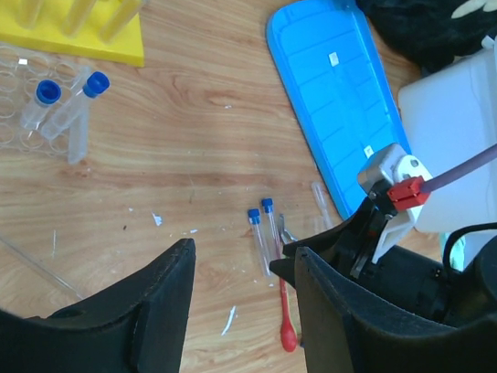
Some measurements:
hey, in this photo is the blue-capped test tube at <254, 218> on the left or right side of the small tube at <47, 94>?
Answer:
right
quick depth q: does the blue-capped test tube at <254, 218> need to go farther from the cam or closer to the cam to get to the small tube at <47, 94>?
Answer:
closer
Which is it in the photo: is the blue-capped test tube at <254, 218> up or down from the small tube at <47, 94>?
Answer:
down
